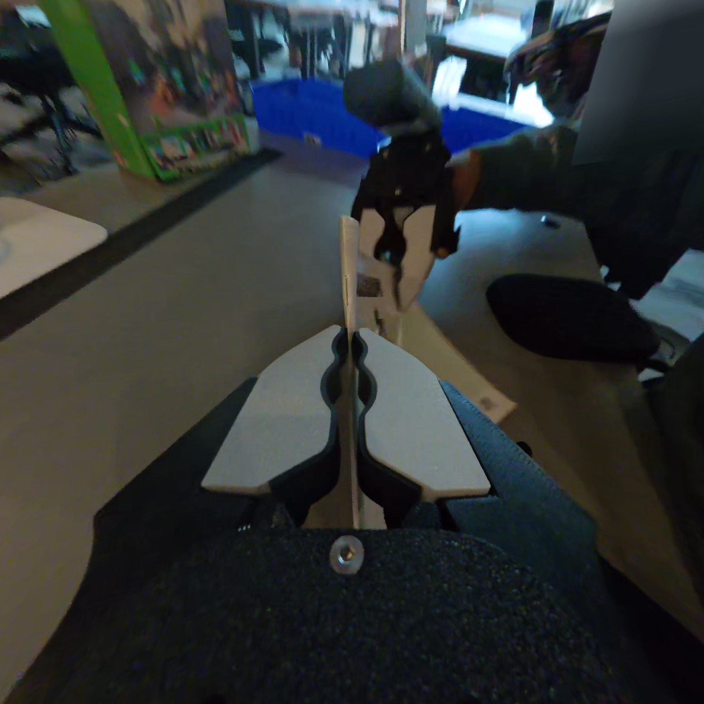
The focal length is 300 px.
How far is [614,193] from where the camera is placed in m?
0.312

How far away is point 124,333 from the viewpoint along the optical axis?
0.866ft

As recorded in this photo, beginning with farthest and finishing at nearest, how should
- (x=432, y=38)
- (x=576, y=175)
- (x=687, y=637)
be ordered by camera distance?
(x=432, y=38)
(x=576, y=175)
(x=687, y=637)

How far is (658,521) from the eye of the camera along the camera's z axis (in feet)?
0.724

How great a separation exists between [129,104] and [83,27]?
6.6 cm

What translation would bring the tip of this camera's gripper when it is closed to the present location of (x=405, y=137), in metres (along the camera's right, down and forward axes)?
(0.049, -0.182, 0.120)

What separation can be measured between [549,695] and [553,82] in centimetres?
73.8

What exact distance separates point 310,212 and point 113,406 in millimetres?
353

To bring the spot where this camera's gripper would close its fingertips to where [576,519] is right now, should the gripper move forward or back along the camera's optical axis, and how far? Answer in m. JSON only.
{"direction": "back", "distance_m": 0.085}

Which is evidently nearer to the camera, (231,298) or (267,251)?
(231,298)

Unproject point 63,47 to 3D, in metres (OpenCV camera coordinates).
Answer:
(-0.345, -0.365, 0.354)

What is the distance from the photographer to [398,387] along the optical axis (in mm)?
92

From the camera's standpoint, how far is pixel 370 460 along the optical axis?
0.229 ft

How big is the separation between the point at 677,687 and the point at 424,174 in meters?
0.358

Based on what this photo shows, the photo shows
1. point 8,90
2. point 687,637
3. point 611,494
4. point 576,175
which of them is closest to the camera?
point 687,637

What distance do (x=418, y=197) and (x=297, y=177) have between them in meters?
0.331

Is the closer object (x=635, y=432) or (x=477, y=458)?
(x=477, y=458)

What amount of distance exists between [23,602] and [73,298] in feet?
0.793

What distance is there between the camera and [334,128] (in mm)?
594

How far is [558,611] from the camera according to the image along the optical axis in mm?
43

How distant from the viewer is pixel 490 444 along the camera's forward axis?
0.243 feet

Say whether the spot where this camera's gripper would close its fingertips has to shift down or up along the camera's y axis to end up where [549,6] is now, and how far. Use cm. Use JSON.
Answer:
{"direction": "up", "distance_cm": 80.4}

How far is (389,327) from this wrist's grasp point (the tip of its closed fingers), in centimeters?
10.8

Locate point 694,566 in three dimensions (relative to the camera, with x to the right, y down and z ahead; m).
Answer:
(0.238, 0.149, 0.205)

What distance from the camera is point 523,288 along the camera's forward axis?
1.161 feet

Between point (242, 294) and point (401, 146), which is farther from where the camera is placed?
point (242, 294)

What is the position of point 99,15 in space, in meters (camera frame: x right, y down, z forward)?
(-0.268, -0.358, 0.315)
